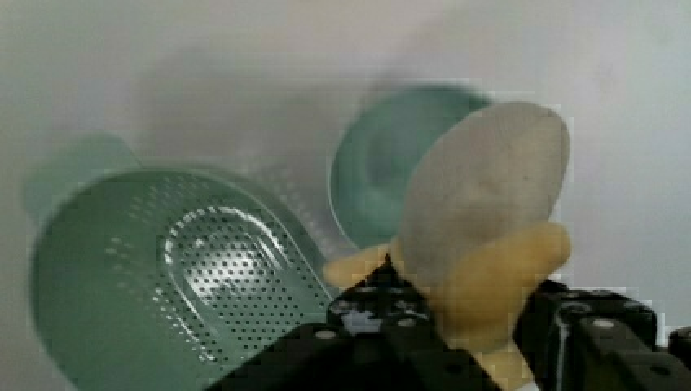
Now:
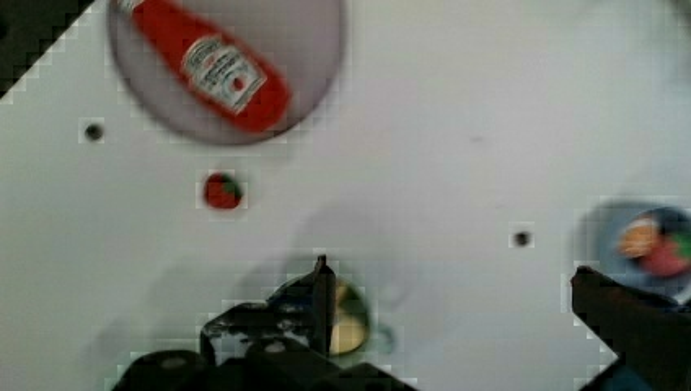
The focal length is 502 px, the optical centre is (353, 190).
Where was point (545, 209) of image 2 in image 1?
out of view
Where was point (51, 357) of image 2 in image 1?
out of view
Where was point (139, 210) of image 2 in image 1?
out of view
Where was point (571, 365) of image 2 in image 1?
out of view
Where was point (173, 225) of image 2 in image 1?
out of view
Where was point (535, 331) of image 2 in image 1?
out of view
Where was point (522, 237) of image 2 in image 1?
out of view
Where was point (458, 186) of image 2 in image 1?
out of view
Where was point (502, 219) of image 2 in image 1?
out of view
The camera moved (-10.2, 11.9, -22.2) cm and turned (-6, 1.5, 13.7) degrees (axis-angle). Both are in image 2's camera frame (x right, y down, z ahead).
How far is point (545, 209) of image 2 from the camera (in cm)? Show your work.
In image 1: out of view, so can't triangulate
Depth ≈ 56.9 cm
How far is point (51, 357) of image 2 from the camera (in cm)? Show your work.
In image 1: out of view, so can't triangulate
Depth ≈ 56.5 cm
